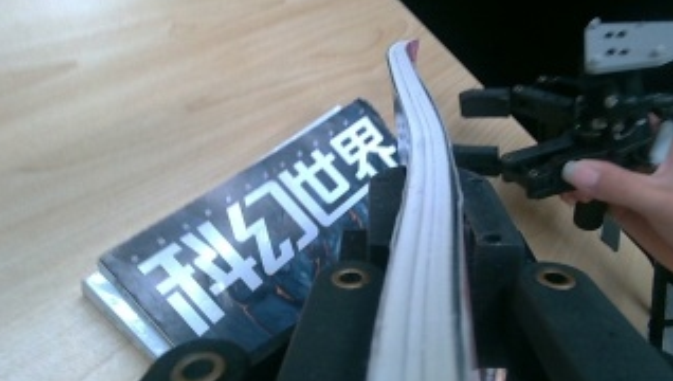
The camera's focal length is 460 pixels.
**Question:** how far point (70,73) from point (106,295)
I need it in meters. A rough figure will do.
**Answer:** 0.14

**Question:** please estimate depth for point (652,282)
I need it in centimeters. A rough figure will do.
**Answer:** 41

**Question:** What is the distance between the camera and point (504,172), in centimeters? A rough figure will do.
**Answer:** 30

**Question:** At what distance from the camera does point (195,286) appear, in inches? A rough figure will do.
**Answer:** 8

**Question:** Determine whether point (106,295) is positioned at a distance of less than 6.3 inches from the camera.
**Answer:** No.

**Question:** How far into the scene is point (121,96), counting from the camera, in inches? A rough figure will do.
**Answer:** 11

